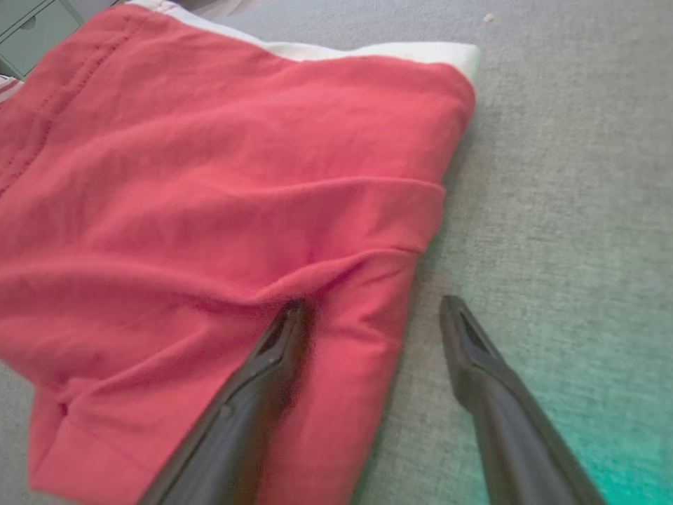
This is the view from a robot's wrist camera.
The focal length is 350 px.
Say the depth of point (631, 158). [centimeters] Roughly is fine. 10 cm from the camera.
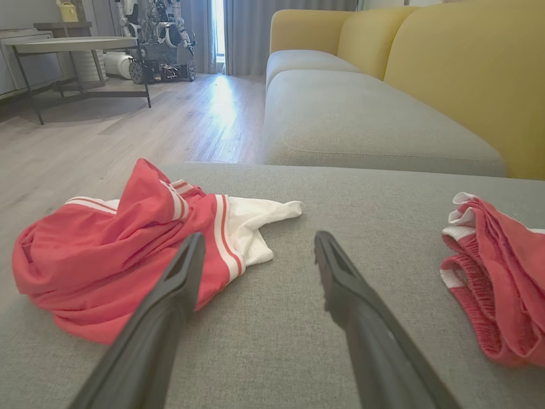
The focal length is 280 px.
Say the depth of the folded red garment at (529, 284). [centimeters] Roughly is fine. 18 cm from the camera.
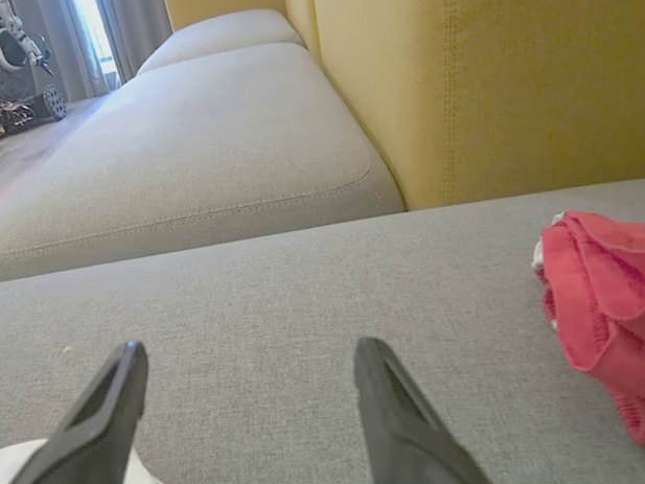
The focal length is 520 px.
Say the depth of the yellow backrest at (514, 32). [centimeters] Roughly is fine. 51 cm from the camera.
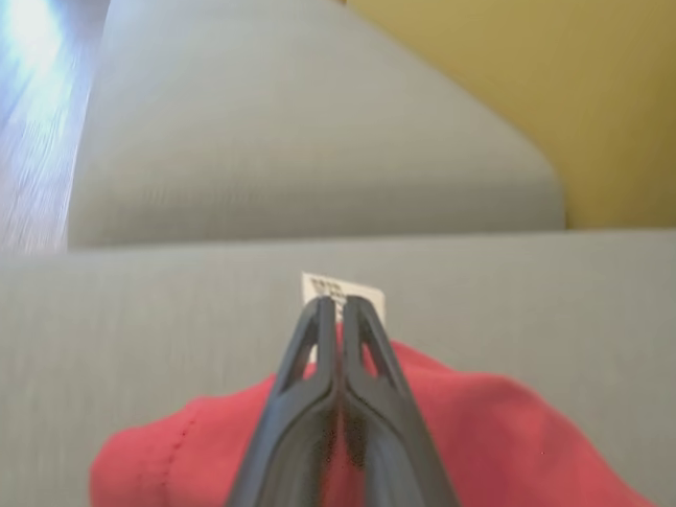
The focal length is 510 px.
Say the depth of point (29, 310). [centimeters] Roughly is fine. 27 cm from the camera.
